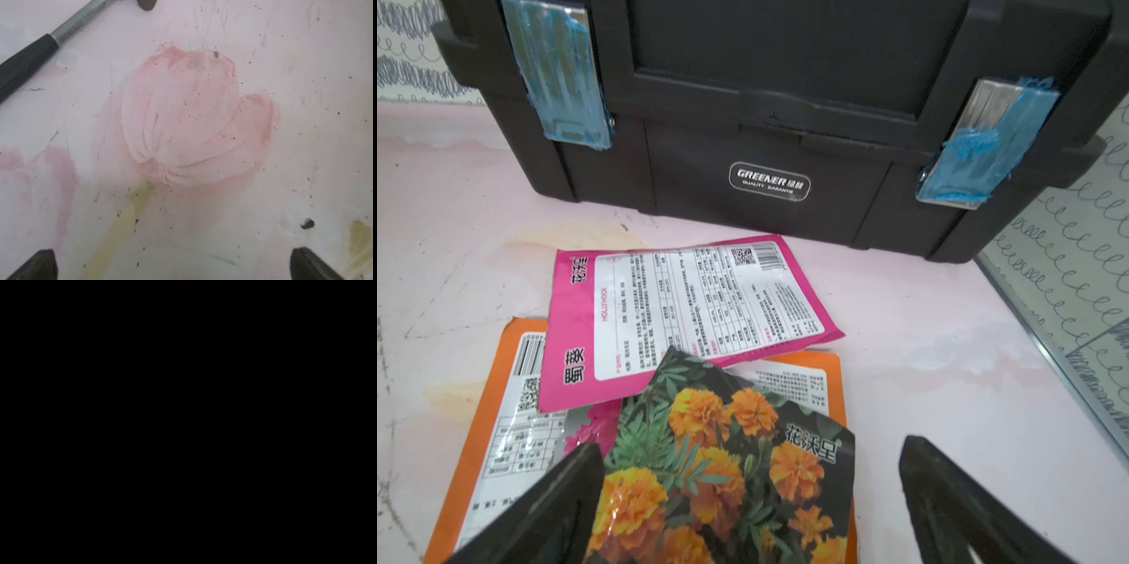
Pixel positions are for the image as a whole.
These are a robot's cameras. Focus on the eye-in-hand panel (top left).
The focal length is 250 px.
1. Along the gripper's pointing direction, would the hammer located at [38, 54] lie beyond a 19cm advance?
No
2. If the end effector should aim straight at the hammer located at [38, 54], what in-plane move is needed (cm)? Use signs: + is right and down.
-9.8, -5.0
